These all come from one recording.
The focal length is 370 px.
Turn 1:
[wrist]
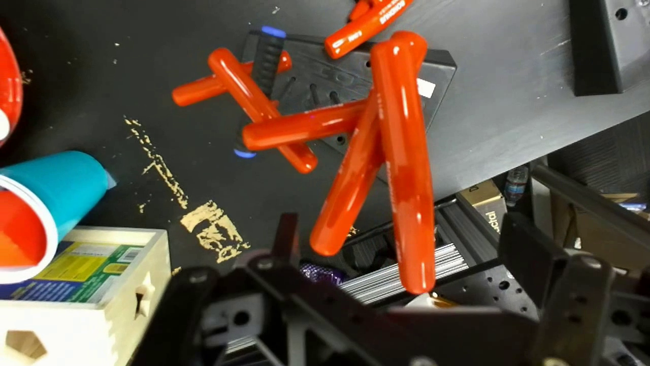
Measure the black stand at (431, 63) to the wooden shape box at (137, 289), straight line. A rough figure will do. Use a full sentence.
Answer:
distance from the black stand at (431, 63) to the wooden shape box at (137, 289) is roughly 37 cm
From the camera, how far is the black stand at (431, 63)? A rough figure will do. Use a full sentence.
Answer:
The distance between the lens and the black stand at (431, 63) is 36 cm.
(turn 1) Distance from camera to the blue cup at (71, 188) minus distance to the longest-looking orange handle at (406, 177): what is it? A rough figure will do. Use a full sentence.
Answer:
The blue cup at (71, 188) is farther from the camera than the longest-looking orange handle at (406, 177) by 19 cm.
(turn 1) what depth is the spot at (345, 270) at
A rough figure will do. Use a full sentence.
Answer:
From the lens, the spot at (345, 270) is about 47 cm away.
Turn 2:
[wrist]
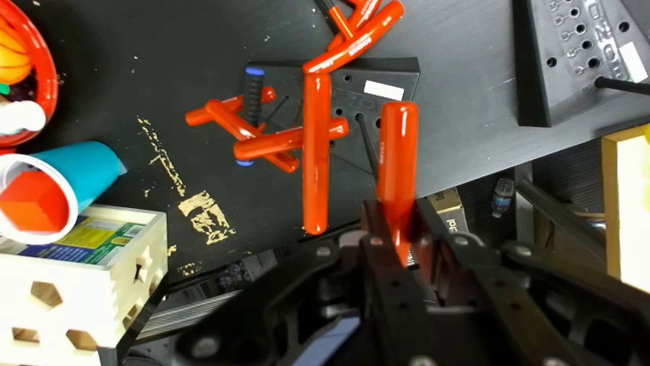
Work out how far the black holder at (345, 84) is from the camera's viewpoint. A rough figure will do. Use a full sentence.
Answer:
The estimated depth of the black holder at (345, 84) from the camera is 43 cm.
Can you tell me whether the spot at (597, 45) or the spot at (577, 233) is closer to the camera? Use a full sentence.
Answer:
Looking at the spot at (597, 45) and the spot at (577, 233), what sits nearer the lens is the spot at (597, 45).
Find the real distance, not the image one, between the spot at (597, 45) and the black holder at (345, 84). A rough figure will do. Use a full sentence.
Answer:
Going straight from the spot at (597, 45) to the black holder at (345, 84) covers 28 cm.
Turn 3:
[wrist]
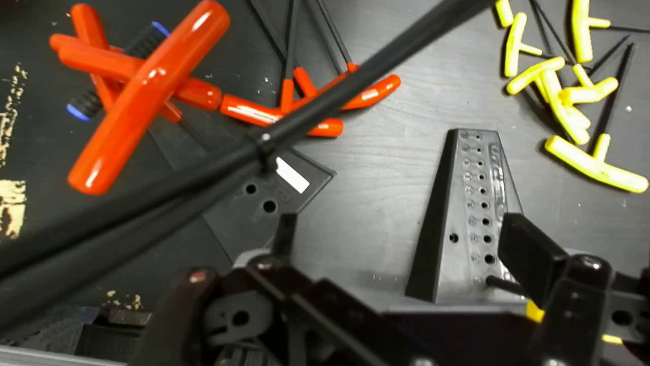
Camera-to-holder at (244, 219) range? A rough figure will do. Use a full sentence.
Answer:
Relative to the camera, the holder at (244, 219) sits at a depth of 37 cm.
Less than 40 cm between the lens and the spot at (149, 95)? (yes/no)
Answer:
yes
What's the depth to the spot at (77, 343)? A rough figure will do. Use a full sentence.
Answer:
The distance between the lens and the spot at (77, 343) is 36 cm.
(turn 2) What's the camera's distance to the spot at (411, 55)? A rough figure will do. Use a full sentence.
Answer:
The picture puts the spot at (411, 55) at a depth of 45 cm.
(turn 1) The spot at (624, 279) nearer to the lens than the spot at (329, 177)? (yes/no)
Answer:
yes
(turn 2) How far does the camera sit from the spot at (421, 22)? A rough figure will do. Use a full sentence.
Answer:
Seen from the camera, the spot at (421, 22) lies at a depth of 43 cm.
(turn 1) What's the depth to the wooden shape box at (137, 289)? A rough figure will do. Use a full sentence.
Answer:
The range from the camera to the wooden shape box at (137, 289) is 38 cm.
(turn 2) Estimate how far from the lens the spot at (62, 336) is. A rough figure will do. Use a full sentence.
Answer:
The spot at (62, 336) appears at a camera distance of 41 cm.
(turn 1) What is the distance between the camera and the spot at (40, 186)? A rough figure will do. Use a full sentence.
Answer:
The distance from the camera to the spot at (40, 186) is 31 cm.
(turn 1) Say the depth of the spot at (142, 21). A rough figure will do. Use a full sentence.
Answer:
The picture puts the spot at (142, 21) at a depth of 36 cm.
